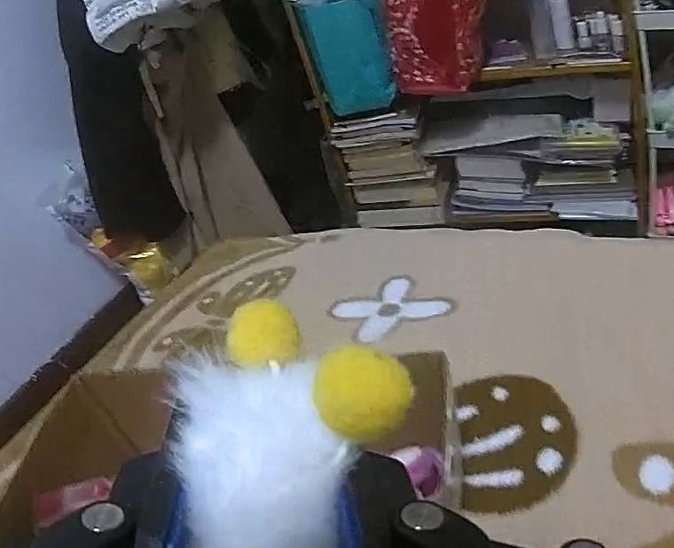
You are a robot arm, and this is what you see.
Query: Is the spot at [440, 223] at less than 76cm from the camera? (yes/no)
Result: No
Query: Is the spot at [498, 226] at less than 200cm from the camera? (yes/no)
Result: Yes
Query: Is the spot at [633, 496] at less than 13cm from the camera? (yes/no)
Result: No
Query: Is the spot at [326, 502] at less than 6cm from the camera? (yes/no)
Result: No
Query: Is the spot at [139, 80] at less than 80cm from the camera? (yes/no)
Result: No
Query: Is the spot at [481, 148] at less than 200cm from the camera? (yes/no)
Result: Yes
